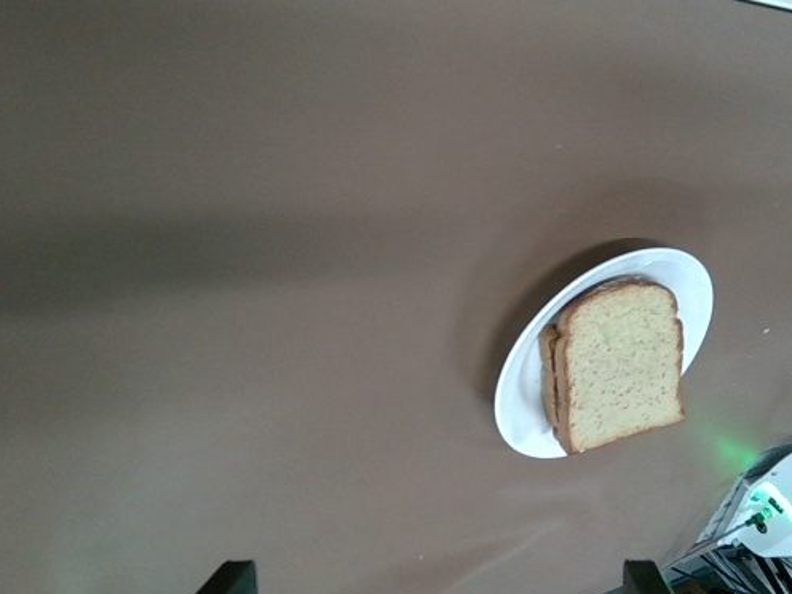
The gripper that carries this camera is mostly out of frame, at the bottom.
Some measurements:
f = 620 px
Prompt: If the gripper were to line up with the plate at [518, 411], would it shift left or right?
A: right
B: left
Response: A

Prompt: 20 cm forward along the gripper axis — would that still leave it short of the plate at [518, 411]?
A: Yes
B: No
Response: A

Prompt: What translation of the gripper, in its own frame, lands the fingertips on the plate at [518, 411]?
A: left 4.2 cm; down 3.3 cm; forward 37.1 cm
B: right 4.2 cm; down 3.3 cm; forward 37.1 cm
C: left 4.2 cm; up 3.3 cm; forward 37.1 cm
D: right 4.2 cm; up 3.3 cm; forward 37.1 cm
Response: B

